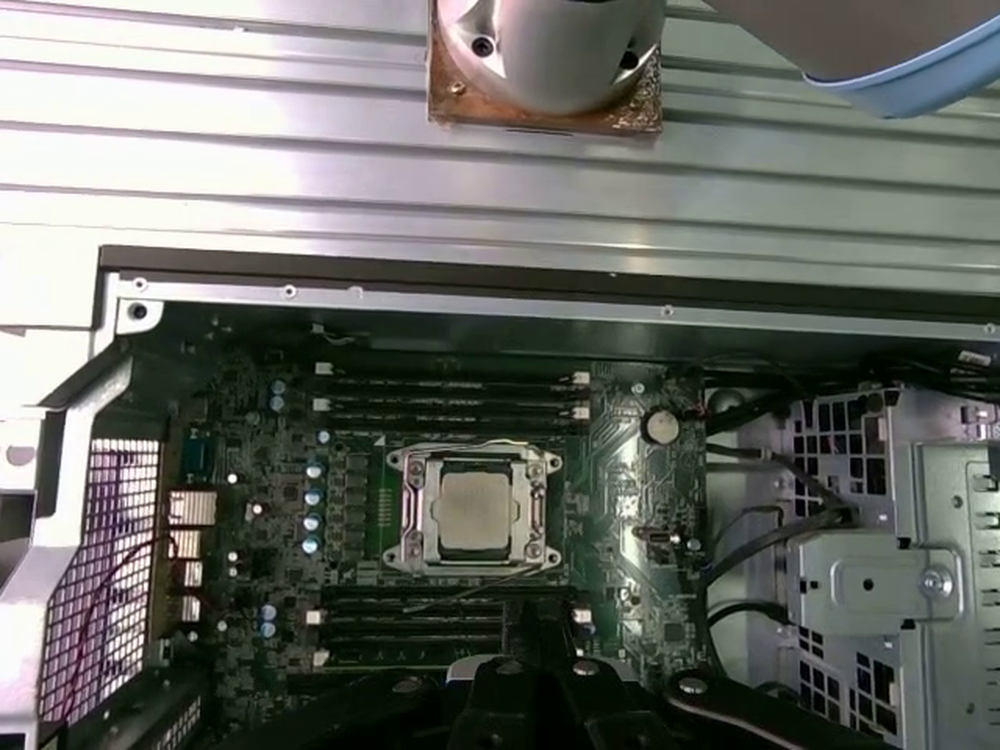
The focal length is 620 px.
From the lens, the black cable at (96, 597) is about 24.3 cm away.
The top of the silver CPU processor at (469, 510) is 2.8 cm above the table.
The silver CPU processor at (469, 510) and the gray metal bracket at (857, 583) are 20.3 cm apart.
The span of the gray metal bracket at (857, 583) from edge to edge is 5.0 cm.
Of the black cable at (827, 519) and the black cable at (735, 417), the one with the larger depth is the black cable at (735, 417).
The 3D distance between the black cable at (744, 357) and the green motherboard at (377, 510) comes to 23.3 cm.
